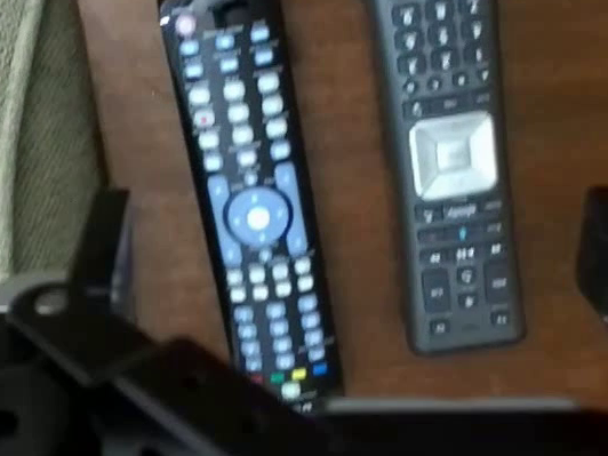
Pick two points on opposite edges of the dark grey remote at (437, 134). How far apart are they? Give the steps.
True size ≈ 4.6 cm
Opposite edges: (387, 141), (503, 127)
Size in pixels = √((503 − 387)² + (141 − 127)²) = 117 px
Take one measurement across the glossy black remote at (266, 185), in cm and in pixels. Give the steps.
True size ≈ 4.7 cm
Opposite edges: (197, 198), (308, 178)
Size in pixels = √((308 − 197)² + (198 − 178)²) = 113 px
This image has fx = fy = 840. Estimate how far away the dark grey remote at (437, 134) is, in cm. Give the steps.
Distance = focal length × true size ÷ size in pixels = 840 × 4.6 ÷ 117 = 33.0 cm
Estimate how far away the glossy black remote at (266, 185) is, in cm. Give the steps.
Distance = focal length × true size ÷ size in pixels = 840 × 4.7 ÷ 113 = 34.9 cm
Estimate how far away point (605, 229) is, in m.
0.151
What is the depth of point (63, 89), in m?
0.354
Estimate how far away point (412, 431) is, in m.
0.092
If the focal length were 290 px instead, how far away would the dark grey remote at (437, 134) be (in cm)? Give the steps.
Distance = focal length × true size ÷ size in pixels = 290 × 4.6 ÷ 117 = 11.4 cm
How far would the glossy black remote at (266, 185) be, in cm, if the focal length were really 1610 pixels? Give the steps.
Distance = focal length × true size ÷ size in pixels = 1610 × 4.7 ÷ 113 = 67.0 cm
